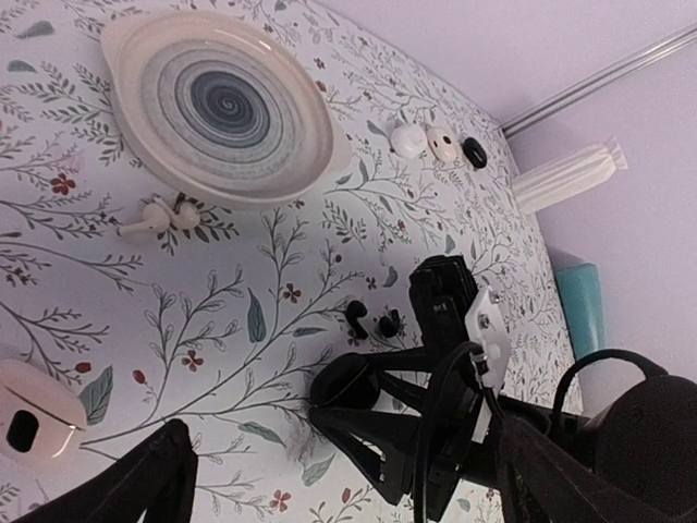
Q: Compute the x-y correction (gripper frame, no approach) needed to point the gripper at the round ribbed plate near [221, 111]. No need to be exact. Use a full sentence.
A: To aim the arm at the round ribbed plate, jog it 4 inches to the left and 3 inches up.
Q: How far off is the round ribbed plate from whoever took this picture? No need to be exact. Use a full sentence.
A: The round ribbed plate has a depth from the camera of 10 inches.
